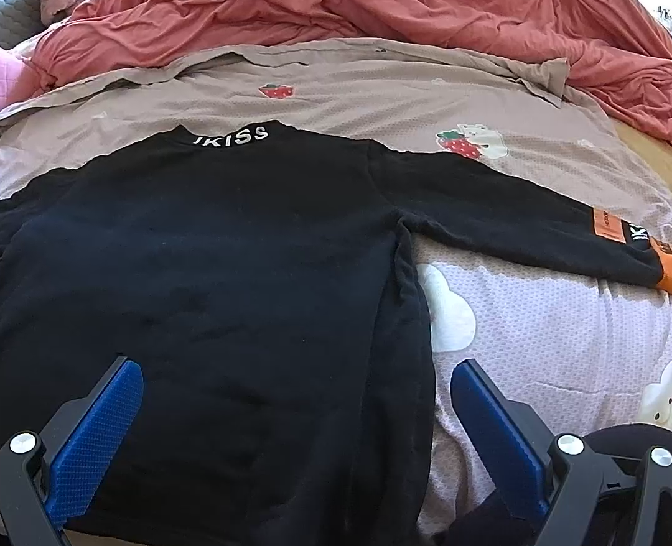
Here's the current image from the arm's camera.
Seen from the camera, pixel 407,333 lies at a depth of 26.0 cm.
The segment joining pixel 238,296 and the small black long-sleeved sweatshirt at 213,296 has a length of 2.0 cm.
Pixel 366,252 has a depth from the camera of 31.8 cm.
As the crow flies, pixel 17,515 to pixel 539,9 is 103.2 cm.
